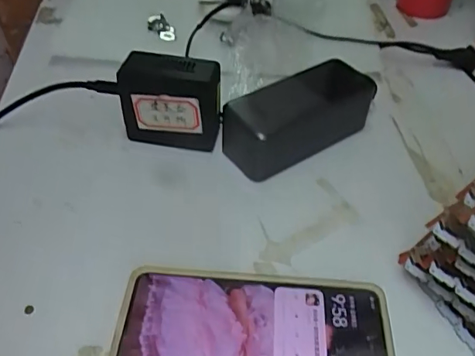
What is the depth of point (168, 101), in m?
0.388
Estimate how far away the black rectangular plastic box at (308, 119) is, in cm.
41.9
